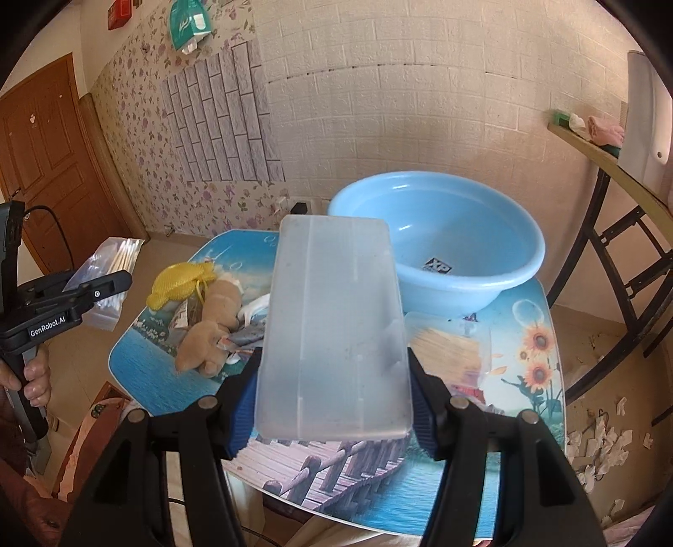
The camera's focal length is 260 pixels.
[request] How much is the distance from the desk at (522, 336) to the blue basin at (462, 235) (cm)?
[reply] 17.6 centimeters.
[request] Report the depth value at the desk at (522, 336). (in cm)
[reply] 23.5 centimeters.
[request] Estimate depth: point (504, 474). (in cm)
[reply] 4.9 centimeters.
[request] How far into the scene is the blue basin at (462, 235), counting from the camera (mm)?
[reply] 348 millimeters.
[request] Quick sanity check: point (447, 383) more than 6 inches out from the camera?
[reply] Yes.
